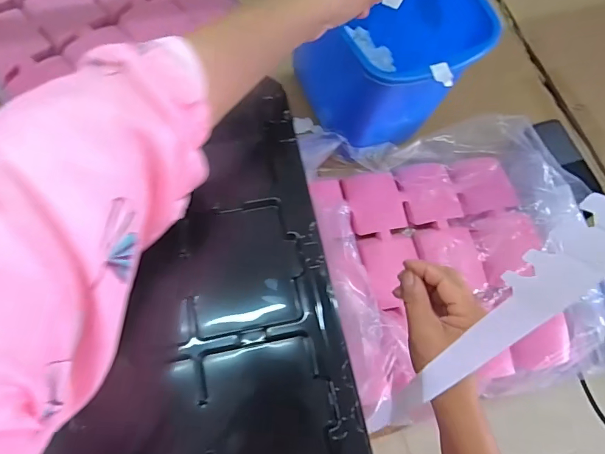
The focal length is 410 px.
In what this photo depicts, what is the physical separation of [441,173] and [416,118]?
0.088 m

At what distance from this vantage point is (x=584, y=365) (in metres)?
0.495

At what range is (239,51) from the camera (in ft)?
0.820

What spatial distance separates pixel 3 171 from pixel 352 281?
0.399 metres

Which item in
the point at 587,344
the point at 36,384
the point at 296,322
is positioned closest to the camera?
the point at 36,384

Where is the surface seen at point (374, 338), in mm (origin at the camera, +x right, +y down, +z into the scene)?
(81, 126, 472)

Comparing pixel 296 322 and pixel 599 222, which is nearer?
pixel 599 222

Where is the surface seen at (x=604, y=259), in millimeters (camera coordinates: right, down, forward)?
(126, 13, 176)

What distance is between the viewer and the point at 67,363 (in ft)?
0.591

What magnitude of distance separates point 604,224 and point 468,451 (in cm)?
22.0

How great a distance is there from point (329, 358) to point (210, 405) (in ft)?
0.292

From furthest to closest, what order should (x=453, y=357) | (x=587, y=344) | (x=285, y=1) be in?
(x=587, y=344) > (x=453, y=357) > (x=285, y=1)

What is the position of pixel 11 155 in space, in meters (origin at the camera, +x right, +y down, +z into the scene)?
(-0.120, -0.029, 0.163)

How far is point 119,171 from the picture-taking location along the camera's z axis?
0.613ft

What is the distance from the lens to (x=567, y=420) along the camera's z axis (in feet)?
4.400

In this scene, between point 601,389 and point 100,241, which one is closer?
point 100,241

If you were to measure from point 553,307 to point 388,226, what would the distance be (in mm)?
378

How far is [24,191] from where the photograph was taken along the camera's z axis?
6.37 inches

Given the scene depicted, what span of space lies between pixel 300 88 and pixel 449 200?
286mm

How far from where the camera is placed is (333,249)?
1.685 ft

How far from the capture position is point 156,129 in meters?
0.200

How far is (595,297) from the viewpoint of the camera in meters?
0.498

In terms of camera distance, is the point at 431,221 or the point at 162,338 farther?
the point at 431,221
